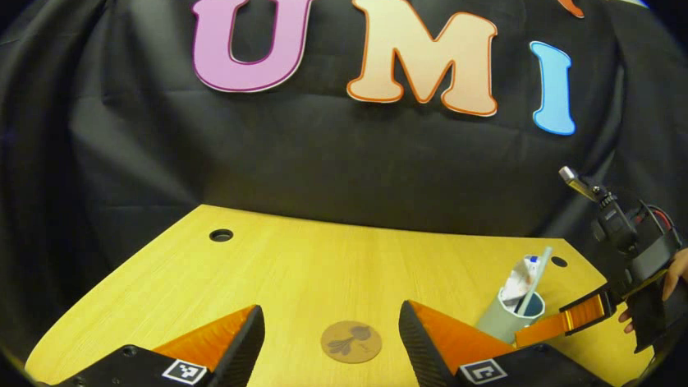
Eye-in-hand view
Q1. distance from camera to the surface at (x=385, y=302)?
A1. 38 centimetres

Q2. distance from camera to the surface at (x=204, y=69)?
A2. 44 centimetres

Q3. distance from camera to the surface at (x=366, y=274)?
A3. 45 centimetres

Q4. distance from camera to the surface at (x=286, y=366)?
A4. 24 centimetres

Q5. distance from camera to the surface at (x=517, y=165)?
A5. 56 centimetres

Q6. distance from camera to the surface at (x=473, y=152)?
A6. 55 centimetres

